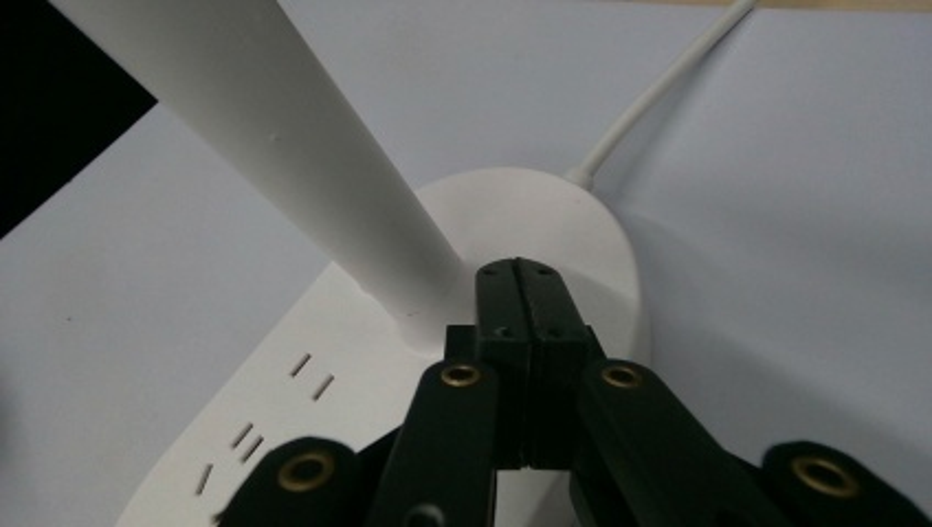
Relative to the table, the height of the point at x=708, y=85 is 0 cm.
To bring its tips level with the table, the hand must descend 4 cm.
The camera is 13 cm above the table.
